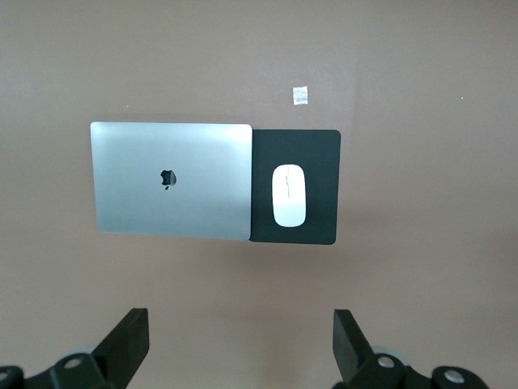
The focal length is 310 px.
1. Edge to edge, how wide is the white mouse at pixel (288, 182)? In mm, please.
59 mm.
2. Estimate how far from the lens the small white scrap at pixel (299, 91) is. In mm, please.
531 mm.
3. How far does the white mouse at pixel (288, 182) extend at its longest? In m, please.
0.111 m.
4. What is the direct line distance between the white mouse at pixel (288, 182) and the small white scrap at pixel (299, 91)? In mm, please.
157 mm.
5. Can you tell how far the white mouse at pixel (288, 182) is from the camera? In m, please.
0.555 m.
